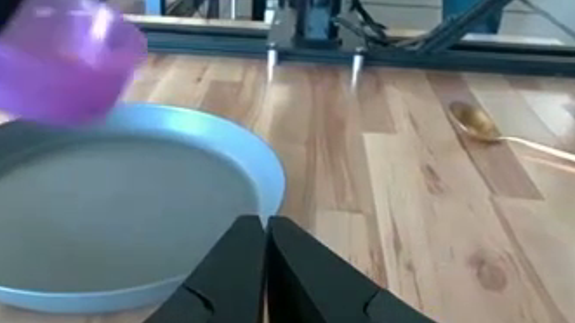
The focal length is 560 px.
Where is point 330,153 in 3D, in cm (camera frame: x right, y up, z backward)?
(3.7, 0.7, -51.2)

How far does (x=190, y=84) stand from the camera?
64.9 centimetres

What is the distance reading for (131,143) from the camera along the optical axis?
0.50 meters

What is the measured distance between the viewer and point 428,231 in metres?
0.42

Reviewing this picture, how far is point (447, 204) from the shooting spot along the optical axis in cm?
45.0

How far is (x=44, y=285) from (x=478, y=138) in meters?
0.42

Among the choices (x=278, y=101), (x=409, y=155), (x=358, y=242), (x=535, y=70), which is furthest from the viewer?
(x=535, y=70)

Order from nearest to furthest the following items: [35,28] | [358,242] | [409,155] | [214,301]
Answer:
[214,301] < [35,28] < [358,242] < [409,155]

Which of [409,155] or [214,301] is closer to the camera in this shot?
[214,301]

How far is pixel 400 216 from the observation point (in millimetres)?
429

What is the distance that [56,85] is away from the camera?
1.055ft

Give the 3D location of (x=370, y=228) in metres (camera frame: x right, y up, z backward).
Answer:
(0.058, -0.047, -0.412)

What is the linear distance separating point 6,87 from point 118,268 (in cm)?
13.0

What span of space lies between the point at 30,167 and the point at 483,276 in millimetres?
348

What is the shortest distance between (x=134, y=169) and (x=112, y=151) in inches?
1.46

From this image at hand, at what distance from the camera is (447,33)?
2.412ft

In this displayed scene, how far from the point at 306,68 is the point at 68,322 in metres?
0.48

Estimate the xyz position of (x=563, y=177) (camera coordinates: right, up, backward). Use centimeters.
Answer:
(23.0, -1.4, -50.3)

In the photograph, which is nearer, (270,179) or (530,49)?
(270,179)

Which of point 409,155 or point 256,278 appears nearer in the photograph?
point 256,278

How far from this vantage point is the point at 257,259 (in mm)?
84

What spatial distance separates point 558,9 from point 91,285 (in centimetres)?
430.3

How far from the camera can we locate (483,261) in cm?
39.0
